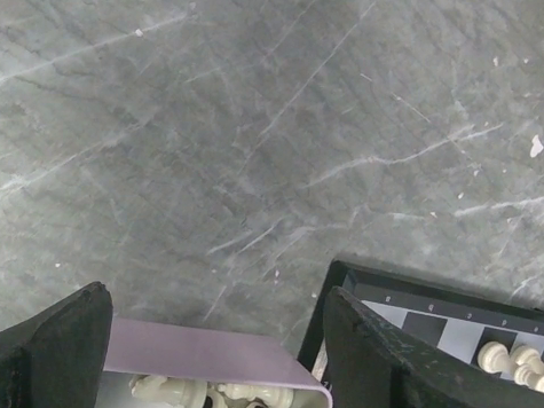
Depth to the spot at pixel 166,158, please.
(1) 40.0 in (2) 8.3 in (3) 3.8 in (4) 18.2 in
(2)

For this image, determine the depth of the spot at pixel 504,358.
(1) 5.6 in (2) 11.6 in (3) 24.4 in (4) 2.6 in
(2)

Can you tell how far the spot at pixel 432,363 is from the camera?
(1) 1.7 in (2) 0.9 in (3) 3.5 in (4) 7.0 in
(3)

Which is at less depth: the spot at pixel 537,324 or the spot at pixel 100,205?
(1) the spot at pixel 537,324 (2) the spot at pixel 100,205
(2)

